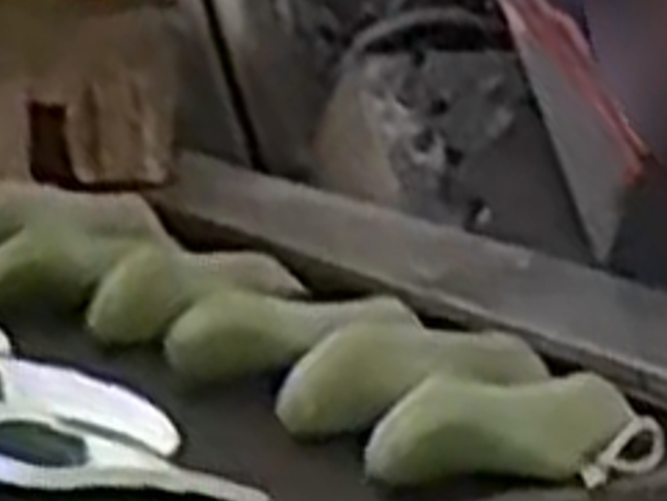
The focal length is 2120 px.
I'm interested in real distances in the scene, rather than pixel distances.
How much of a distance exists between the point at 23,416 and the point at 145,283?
450 mm

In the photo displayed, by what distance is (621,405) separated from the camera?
161.0 cm

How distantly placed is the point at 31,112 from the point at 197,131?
0.279m

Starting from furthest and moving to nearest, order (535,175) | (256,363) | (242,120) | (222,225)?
(242,120) > (535,175) > (222,225) > (256,363)

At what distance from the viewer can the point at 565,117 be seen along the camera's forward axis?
2.432 meters

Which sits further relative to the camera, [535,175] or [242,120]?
[242,120]

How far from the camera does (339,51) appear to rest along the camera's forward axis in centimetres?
288.5

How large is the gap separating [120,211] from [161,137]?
1.309 ft

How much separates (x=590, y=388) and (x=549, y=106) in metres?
0.836

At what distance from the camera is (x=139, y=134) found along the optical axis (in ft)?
8.770

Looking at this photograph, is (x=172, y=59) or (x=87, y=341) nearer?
(x=87, y=341)

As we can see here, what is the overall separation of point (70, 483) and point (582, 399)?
41.2cm

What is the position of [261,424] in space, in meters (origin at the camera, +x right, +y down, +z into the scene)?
(-0.055, 0.134, 1.632)

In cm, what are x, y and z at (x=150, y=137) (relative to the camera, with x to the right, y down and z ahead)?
(-23.2, -14.4, 269.0)

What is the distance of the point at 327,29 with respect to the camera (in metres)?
2.913

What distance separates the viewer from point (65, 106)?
8.445ft

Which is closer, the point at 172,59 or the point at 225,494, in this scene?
the point at 225,494

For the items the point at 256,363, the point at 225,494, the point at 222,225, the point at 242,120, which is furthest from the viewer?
the point at 242,120

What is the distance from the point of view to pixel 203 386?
1.722m

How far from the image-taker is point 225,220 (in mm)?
2208

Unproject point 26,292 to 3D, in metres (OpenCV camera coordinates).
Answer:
(-0.280, 0.038, 1.930)

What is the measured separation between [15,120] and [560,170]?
651mm

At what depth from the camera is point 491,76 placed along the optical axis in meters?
2.737
